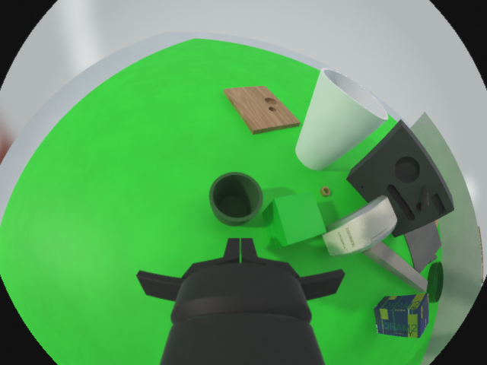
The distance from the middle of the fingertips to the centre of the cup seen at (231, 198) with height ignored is 0.04 m.
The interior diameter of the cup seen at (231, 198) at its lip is 0.04 m.
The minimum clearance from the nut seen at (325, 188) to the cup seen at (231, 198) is 0.10 m.
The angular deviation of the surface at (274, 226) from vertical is 0 degrees.
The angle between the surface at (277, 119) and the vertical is 90 degrees.
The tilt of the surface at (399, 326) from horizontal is 90 degrees.
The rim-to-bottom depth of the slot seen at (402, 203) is 0.03 m.
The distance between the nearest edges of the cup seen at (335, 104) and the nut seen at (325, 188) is 0.03 m.
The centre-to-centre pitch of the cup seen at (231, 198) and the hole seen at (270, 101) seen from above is 0.22 m.
